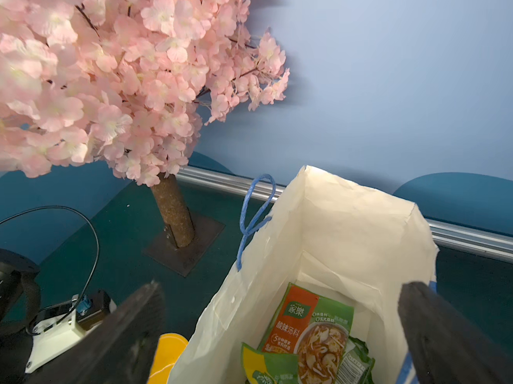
Measured along the approach axis, the fingertips are short of the packet at pixel (312,321) by 0.219 meters.
Before approaching the packet at pixel (312,321), the arm must first move 0.059 meters right and 0.343 meters down.
